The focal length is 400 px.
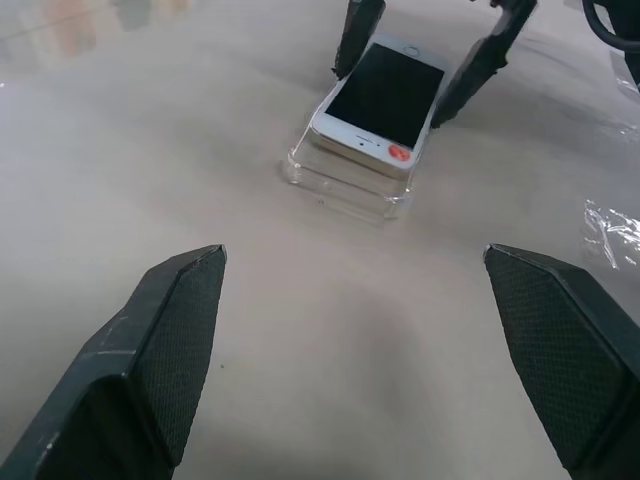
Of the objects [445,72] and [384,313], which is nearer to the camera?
[384,313]

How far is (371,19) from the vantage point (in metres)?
0.21

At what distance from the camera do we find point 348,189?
0.584 feet

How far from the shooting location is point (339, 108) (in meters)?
0.20

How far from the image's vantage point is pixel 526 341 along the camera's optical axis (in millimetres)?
80

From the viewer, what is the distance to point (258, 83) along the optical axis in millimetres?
218

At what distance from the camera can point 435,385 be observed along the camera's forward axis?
124 mm

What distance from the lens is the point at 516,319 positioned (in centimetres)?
8.5

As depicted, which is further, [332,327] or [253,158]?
[253,158]

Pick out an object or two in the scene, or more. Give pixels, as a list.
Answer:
- clear plastic phone case (345, 184)

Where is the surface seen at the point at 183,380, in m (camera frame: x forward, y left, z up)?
(0.071, 0.025, -0.025)

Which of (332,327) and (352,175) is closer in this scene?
(332,327)

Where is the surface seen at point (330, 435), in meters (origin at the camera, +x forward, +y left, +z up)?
(0.109, -0.003, -0.054)

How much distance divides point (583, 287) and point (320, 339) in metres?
0.08

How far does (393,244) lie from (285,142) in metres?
0.07

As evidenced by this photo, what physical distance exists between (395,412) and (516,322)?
5.1cm

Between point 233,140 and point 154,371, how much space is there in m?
0.14

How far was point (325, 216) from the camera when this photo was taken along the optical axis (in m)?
0.17
